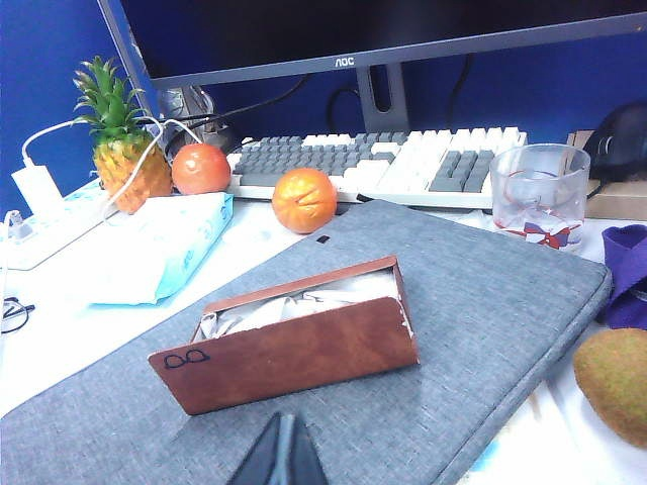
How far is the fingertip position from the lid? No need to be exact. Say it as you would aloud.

seven inches

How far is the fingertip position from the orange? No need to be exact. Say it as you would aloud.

seventeen inches

